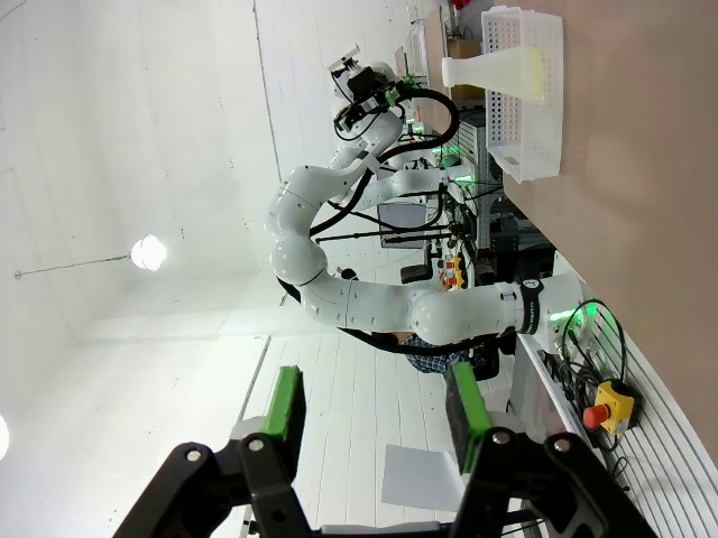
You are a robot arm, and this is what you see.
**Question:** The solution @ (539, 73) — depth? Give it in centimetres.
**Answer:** 53.1 centimetres

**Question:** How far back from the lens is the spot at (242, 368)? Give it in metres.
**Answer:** 3.447 metres

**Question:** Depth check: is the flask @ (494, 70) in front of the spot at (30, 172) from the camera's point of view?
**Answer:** yes

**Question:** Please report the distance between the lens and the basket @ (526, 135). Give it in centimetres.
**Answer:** 58.8 centimetres

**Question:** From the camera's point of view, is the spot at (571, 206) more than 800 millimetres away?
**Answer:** no

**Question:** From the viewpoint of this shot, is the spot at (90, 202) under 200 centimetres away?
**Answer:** no

